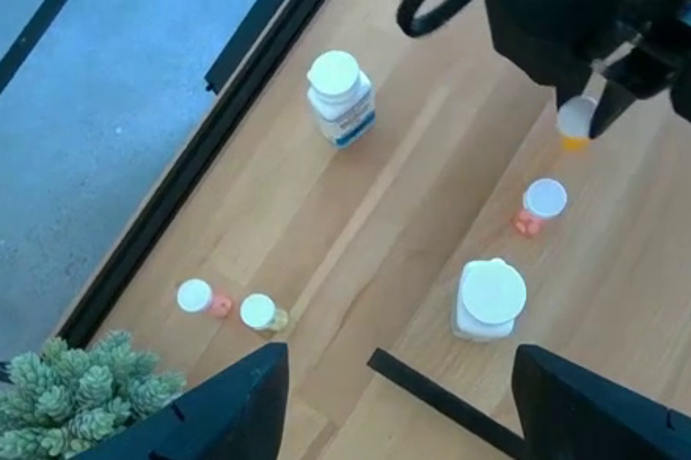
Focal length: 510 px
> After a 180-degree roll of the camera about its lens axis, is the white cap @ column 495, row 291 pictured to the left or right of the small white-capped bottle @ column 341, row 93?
Left.
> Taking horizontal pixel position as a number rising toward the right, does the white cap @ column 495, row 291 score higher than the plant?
Yes.
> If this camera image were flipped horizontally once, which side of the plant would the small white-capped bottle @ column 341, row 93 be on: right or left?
Left.
